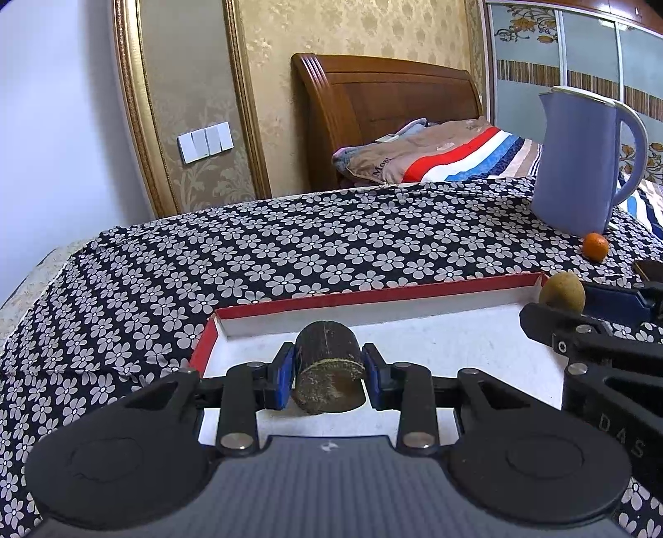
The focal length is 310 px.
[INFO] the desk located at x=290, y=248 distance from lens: 16.5 inches
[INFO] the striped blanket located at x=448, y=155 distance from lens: 43.1 inches
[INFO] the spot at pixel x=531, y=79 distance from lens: 89.4 inches
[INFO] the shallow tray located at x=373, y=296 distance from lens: 10.4 inches
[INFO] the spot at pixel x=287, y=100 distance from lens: 40.9 inches
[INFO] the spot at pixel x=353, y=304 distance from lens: 10.5 inches
